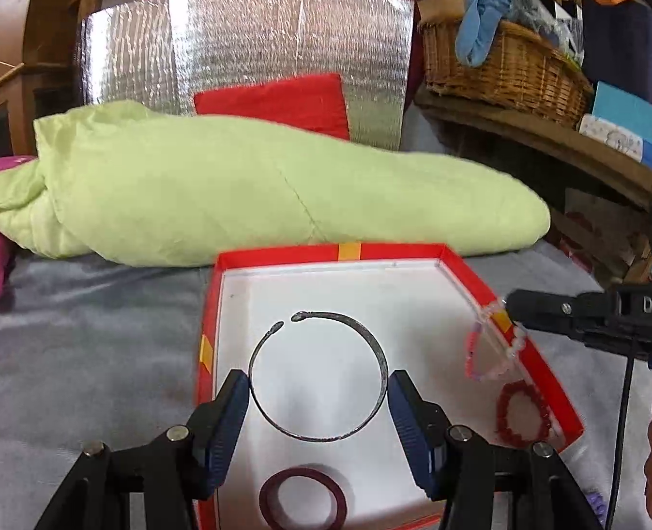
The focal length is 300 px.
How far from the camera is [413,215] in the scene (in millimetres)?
327

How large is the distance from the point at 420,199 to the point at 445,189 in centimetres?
4.6

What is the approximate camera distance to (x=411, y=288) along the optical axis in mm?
309

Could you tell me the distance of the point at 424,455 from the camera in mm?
70

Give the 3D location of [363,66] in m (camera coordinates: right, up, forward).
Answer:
(0.118, 0.607, 0.753)

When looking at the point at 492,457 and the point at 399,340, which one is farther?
the point at 399,340

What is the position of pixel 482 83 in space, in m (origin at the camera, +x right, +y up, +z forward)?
(0.353, 0.422, 0.513)

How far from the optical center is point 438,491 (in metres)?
0.06

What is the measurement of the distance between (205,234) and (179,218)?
3.2 cm

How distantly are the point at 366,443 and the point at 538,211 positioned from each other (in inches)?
16.90

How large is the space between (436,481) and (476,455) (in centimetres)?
1.3

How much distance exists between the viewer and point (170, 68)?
2.039ft

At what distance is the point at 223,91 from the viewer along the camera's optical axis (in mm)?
691

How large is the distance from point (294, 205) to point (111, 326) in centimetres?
22.8

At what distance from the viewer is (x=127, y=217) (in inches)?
9.88

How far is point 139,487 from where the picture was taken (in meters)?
0.05

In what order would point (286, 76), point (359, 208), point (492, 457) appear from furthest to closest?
point (286, 76)
point (359, 208)
point (492, 457)

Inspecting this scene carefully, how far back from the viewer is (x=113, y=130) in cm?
27.9

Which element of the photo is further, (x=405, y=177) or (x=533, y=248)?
(x=533, y=248)

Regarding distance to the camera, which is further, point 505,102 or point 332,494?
point 505,102

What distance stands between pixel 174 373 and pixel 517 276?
436 mm

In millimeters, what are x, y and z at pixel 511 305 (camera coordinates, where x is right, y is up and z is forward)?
(110, -21, 149)

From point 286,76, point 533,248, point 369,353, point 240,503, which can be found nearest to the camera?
point 240,503
